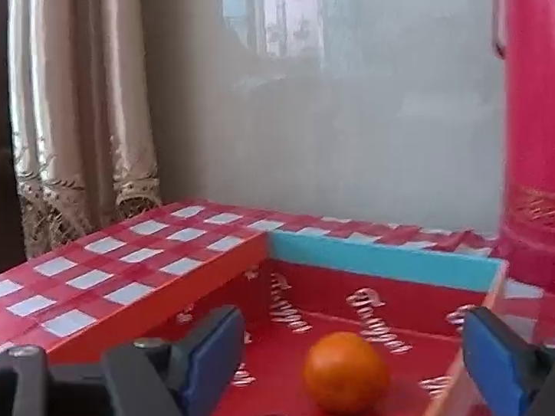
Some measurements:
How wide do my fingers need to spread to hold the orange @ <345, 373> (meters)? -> 0.044 meters
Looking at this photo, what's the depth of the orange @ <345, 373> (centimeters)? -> 26.9 centimeters
